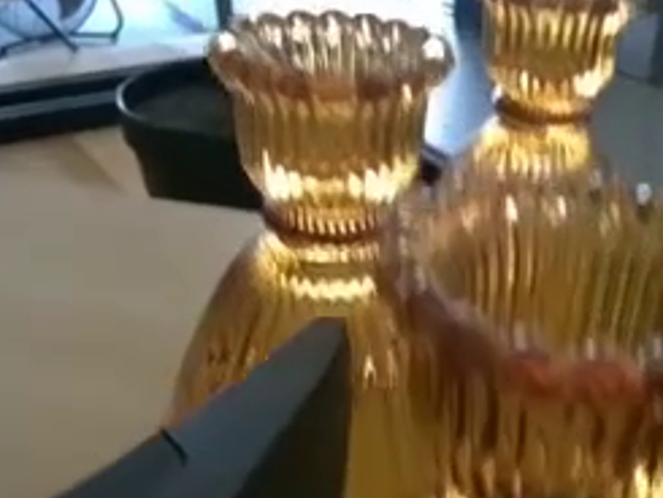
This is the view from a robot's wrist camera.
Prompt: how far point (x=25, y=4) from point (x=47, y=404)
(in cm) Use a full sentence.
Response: The direct distance between point (x=25, y=4) and point (x=47, y=404) works out to 321.4 cm.

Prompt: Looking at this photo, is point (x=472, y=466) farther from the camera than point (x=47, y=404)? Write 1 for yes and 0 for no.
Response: 0

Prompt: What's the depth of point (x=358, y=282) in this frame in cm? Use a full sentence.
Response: In camera coordinates, point (x=358, y=282) has a depth of 14.8 cm.

